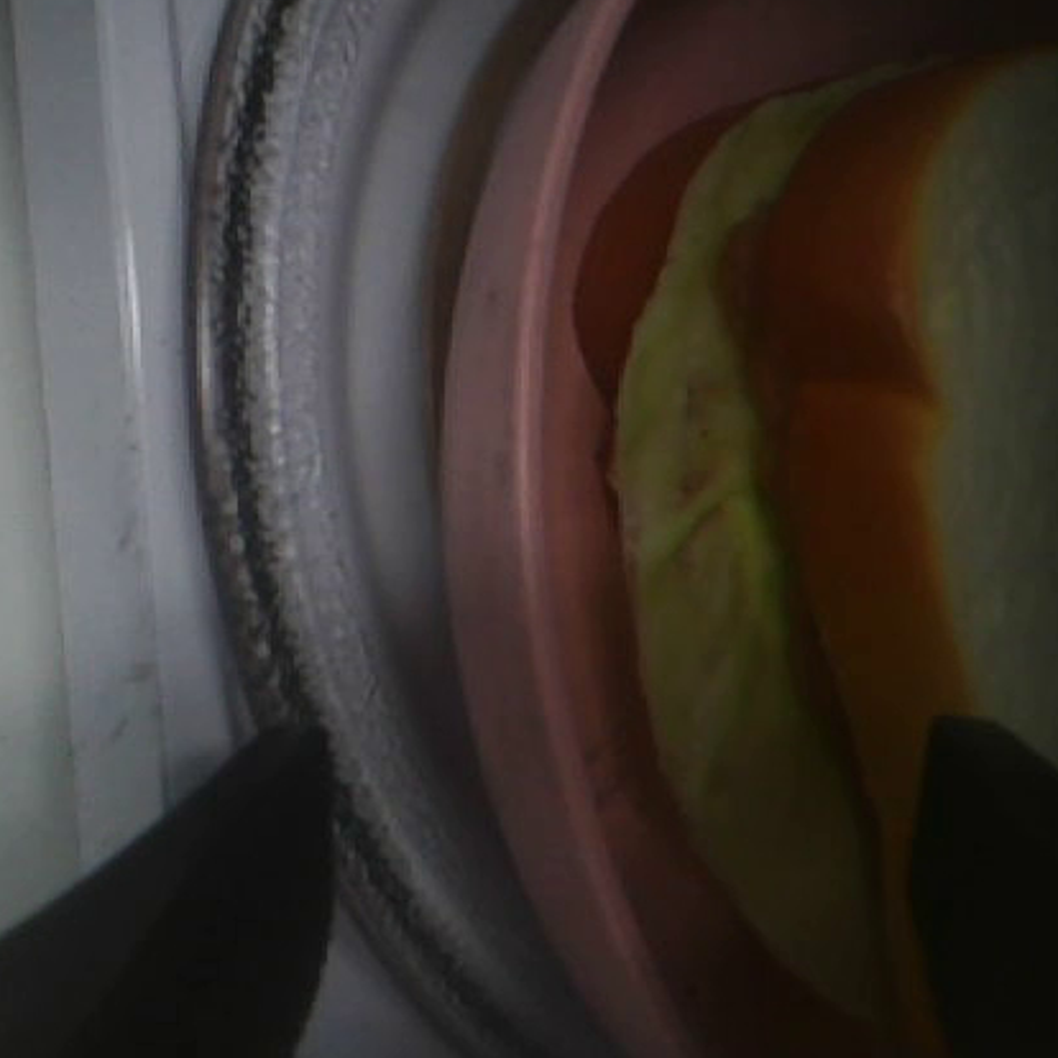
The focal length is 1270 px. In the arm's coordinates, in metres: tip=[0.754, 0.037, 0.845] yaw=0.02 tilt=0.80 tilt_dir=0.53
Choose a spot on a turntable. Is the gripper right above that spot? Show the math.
Turntable: at (297, 430)
Going straight down, the gripper lands at: (545, 794)
Gap right in the image ≈ -0.009 m
Gap up in the image ≈ 0.037 m
Image right, in the arm's axes = (cos(yaw), sin(yaw)) = (cos(0.02), sin(0.02)) = (1.000, 0.020)
Image up, in the arm's axes = (-sin(yaw), cos(yaw)) = (-0.020, 1.000)
Move = gap right × image right + gap up × image up = -0.009 × (1.000, 0.020) + 0.037 × (-0.020, 1.000) = (-0.010, 0.037) m
Goal = tip + move = (0.754, 0.037) + (-0.010, 0.037) = (0.744, 0.074) m
Distance to move = √((-0.010)² + 0.037²) = 0.038 m
Lined up (within 0.02 m)? 0.038 ≥ 0.02, so no
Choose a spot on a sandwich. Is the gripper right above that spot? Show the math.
Sandwich: at (1036, 430)
Going straight down, the gripper lands at: (545, 794)
Gap right in the image ≈ 0.068 m
Gap up in the image ≈ 0.039 m
Image right, in the arm's axes = (cos(yaw), sin(yaw)) = (cos(0.02), sin(0.02)) = (1.000, 0.020)
Image up, in the arm's axes = (-sin(yaw), cos(yaw)) = (-0.020, 1.000)
Move = gap right × image right + gap up × image up = 0.068 × (1.000, 0.020) + 0.039 × (-0.020, 1.000) = (0.067, 0.040) m
Goal = tip + move = (0.754, 0.037) + (0.067, 0.040) = (0.821, 0.077) m
Distance to move = √(0.067² + 0.040²) = 0.078 m
Lined up (within 0.02 m)? 0.078 ≥ 0.02, so no
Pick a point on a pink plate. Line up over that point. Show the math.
Pink plate: at (512, 560)
Going straight down, the gripper lands at: (545, 794)
Gap right in the image ≈ -0.004 m
Gap up in the image ≈ 0.023 m
Image right, in the arm's axes = (cos(yaw), sin(yaw)) = (cos(0.02), sin(0.02)) = (1.000, 0.020)
Image up, in the arm's axes = (-sin(yaw), cos(yaw)) = (-0.020, 1.000)
Move = gap right × image right + gap up × image up = -0.004 × (1.000, 0.020) + 0.023 × (-0.020, 1.000) = (-0.004, 0.023) m
Goal = tip + move = (0.754, 0.037) + (-0.004, 0.023) = (0.750, 0.060) m
Distance to move = √((-0.004)² + 0.023²) = 0.023 m
Already lined up (within 0.02 m)? 0.023 ≥ 0.02, so no
